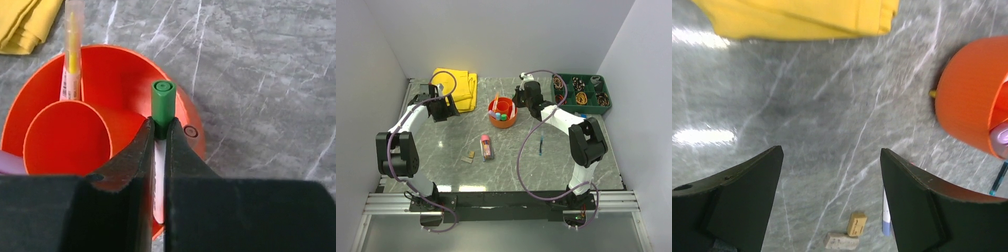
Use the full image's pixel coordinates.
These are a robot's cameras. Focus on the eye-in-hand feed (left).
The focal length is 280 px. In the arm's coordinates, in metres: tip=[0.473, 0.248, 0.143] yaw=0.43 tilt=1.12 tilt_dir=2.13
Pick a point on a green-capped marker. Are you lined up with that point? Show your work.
Green-capped marker: at (162, 101)
Where the gripper would land, going straight down: (200, 140)
Error right in the image ≈ 0.007 m, after correcting for the viewing angle (in raw pixels, the point is left of the landing spot)
Error up in the image ≈ 0.010 m
Image right, in the arm's axes = (cos(yaw), sin(yaw)) = (cos(0.43), sin(0.43)) = (0.909, 0.417)
Image up, in the arm's axes = (-sin(yaw), cos(yaw)) = (-0.417, 0.909)
Move = error right × image right + error up × image up = 0.007 × (0.909, 0.417) + 0.010 × (-0.417, 0.909) = (0.002, 0.012) m
Goal = tip + move = (0.473, 0.248) + (0.002, 0.012) = (0.475, 0.260) m
Distance to move = √(0.002² + 0.012²) = 0.012 m
Lined up (within 0.02 m)? 0.012 < 0.02, so yes
